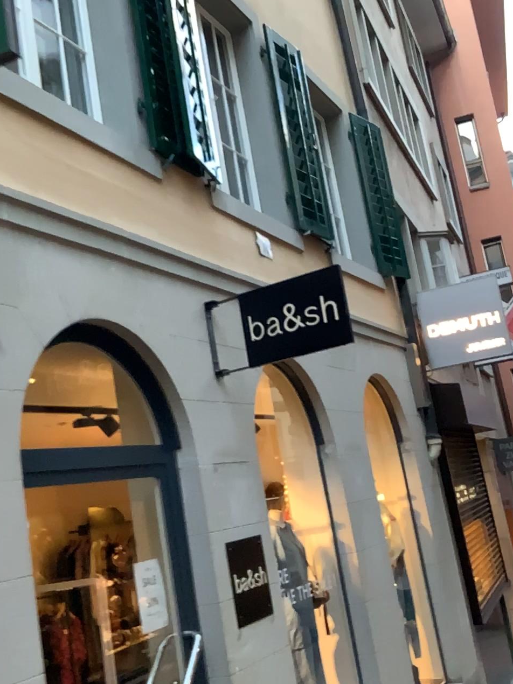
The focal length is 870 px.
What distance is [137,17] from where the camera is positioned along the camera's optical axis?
15.5ft

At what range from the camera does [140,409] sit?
4.24 metres

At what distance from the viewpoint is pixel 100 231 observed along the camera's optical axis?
382 centimetres

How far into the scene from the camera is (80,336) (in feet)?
12.2

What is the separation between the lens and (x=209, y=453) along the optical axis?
14.1 ft

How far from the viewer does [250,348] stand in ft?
14.8

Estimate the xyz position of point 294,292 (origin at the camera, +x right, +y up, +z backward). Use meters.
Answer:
(0.20, 0.27, -4.60)

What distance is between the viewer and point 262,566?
14.6 feet

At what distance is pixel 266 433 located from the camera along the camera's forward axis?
4.94 m

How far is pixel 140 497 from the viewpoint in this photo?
4315mm

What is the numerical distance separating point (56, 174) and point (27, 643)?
1.86 m

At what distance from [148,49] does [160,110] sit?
363 mm

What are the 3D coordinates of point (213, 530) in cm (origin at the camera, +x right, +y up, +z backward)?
(-21, -91, -422)

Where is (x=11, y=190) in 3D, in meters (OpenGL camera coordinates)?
(-0.93, 0.58, -3.29)
